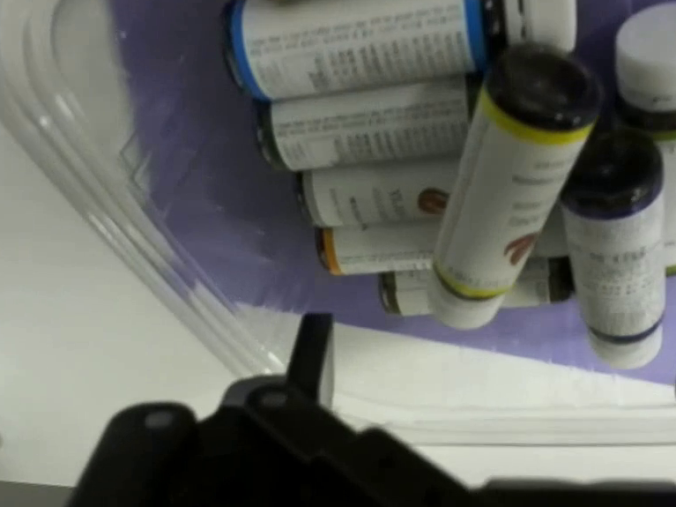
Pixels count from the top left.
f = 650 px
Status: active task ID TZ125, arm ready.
What distance is the point seen at 513,194 from the camera at in centimetres?
13.6 cm
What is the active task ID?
The active task ID is TZ125.
Which of these two is further from the camera: the dark-banded bottle seen at 613,264, point 576,431?
point 576,431
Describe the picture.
A black gripper is near a clear plastic bin with a purple bottom that holds several small bottles with white labels.
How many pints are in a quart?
Two pints
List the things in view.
Bottles, clear plastic bin, black gripper, white surface
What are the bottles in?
The bottles are in a clear plastic bin.
I'd like to know the distance between the dark-banded bottle seen at 613,264 and point 576,431. (in centimetres)
22.0 cm
Quick check: how far is the point seen at 513,194 from the point seen at 122,232 in centimetres?
17.2 cm
